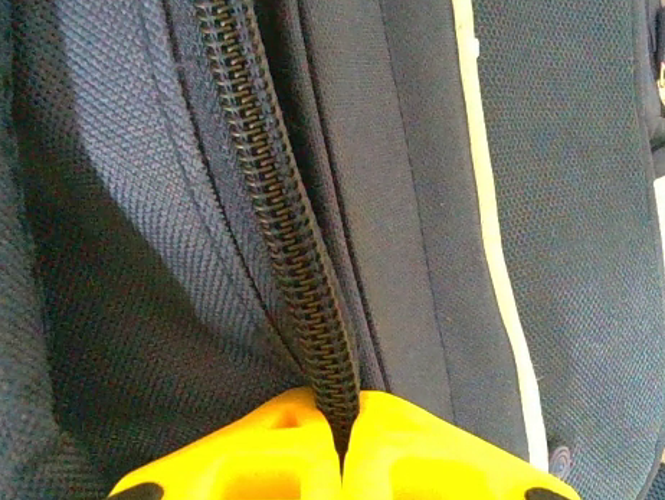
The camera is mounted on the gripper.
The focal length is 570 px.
* **camera range to point 87,95:** 7.5 centimeters
* **point 92,140 depth (from camera):** 7.7 centimeters
* **est. distance point 58,260 to point 66,237:** 0.4 centimeters
* **estimated 3D distance, point 265,481 to point 87,95:** 5.6 centimeters
* **point 58,260 z-depth:** 8.3 centimeters
